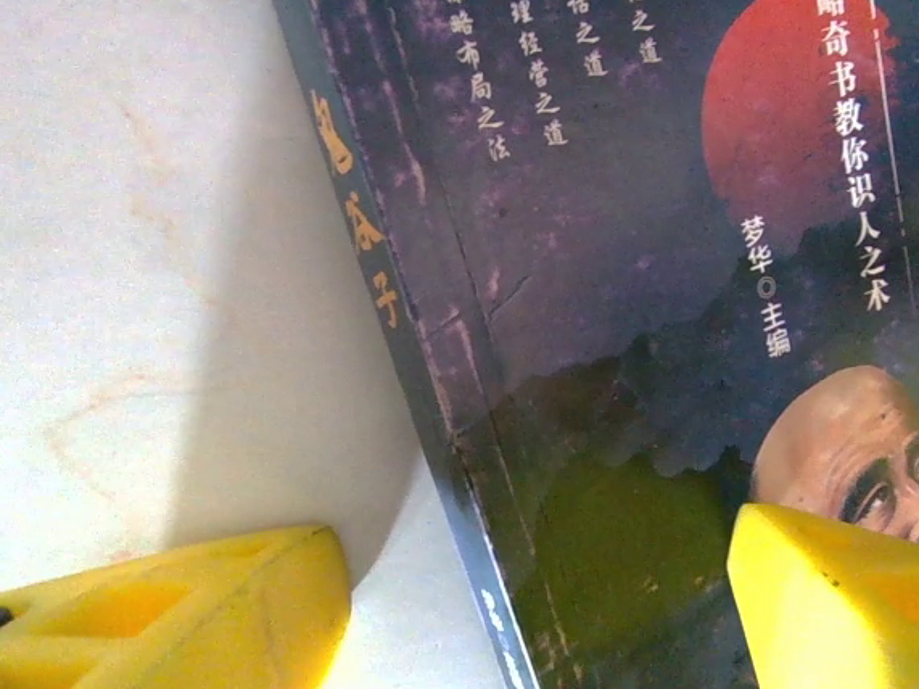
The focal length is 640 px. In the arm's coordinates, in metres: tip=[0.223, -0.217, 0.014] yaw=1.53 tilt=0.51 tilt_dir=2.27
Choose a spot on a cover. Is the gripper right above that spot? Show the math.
Cover: pixel (644, 237)
Going straight down, the gripper lands at: (526, 537)
Error right in the image ≈ 0.013 m
Error up in the image ≈ 0.044 m
Image right, in the arm's axes = (cos(yaw), sin(yaw)) = (cos(1.53), sin(1.53)) = (0.041, 0.999)
Image up, in the arm's axes = (-sin(yaw), cos(yaw)) = (-0.999, 0.041)
Move = error right · image right + error up · image up = 0.013 · (0.041, 0.999) + 0.044 · (-0.999, 0.041) = (-0.043, 0.015) m
Goal = tip + move = (0.223, -0.217) + (-0.043, 0.015) = (0.180, -0.202) m
Distance to move = √((-0.043)² + 0.015²) = 0.046 m
Lined up (within 0.02 m)? 0.046 ≥ 0.02, so no
